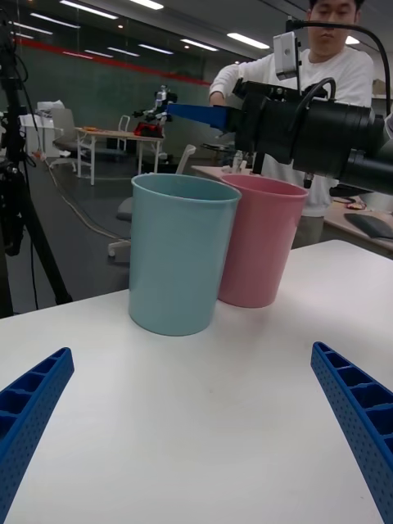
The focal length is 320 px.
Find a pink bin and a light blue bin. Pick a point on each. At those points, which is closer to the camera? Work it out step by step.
Pink bin: at (266, 221), depth ≈ 48.1 cm
Light blue bin: at (180, 239), depth ≈ 38.2 cm
Depths: 38.2 < 48.1
Answer: light blue bin
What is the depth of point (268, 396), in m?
0.378
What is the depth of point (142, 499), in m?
0.256
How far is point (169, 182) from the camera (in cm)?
49.6
